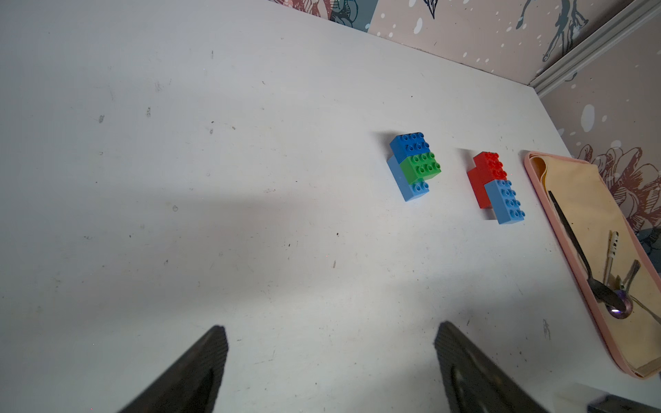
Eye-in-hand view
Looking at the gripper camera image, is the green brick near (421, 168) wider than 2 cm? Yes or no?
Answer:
Yes
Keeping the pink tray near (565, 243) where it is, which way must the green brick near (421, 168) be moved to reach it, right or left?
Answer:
Right
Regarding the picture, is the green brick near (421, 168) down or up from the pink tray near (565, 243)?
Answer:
Up
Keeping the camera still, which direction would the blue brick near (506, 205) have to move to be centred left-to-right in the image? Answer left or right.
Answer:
Left
